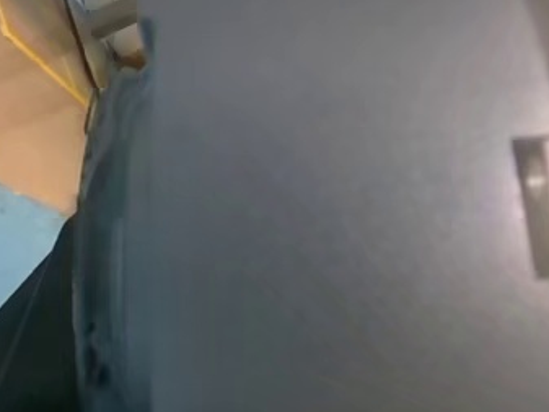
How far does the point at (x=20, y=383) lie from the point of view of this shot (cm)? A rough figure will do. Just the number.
6
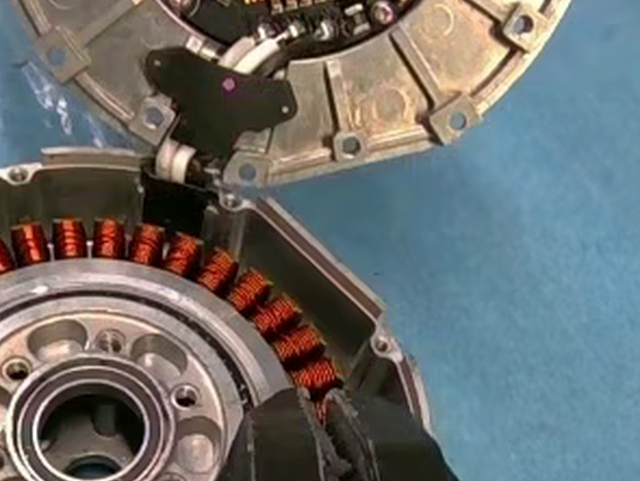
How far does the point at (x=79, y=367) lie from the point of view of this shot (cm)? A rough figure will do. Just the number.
12
